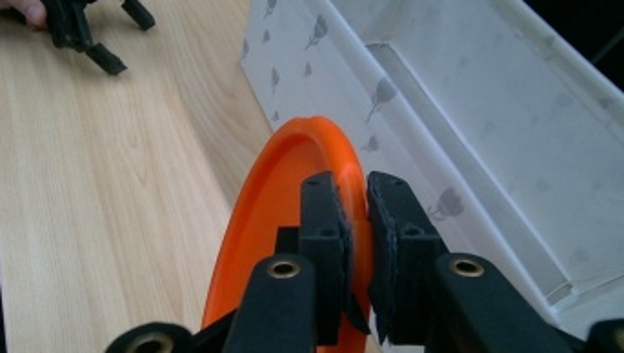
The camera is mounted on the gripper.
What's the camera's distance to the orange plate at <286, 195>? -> About 21.5 cm.
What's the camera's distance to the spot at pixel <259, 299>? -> About 6.4 cm.
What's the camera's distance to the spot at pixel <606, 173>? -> About 42.0 cm.
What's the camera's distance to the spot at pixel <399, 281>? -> About 7.9 cm.
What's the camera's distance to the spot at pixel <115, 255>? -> About 35.9 cm.
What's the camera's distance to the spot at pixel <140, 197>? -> About 39.6 cm.
